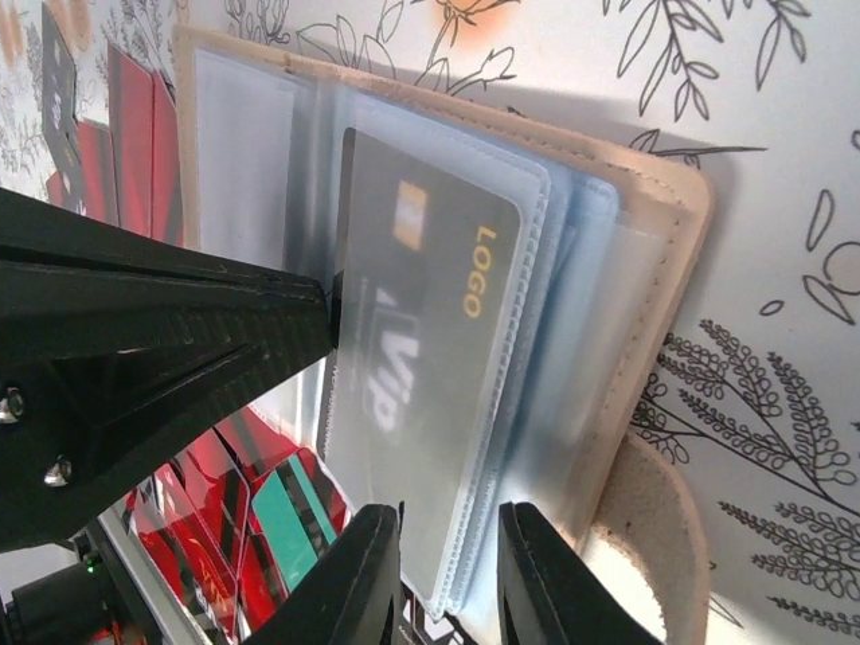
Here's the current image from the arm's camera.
**Question:** From the wrist camera's view, if the gripper slides left, is it moving away from or toward the red VIP card at (131, 81)?
A. away from B. toward
**Answer:** B

**Question:** In a y-up frame laid over the photo, is the y component of the offset vector from the red VIP card at (131, 81) toward the black Vip card at (432, 227) positive or negative?
A. positive B. negative
**Answer:** B

**Question:** If you covered the half of the photo that doesn't show the red VIP card at (131, 81), which half would stay visible, right or left?
A. right B. left
**Answer:** B

**Question:** If the gripper traveled in a straight line from the camera to each object, which trip would be shorter, the red VIP card at (131, 81) or the black Vip card at (432, 227)?
A. the red VIP card B. the black Vip card
**Answer:** B

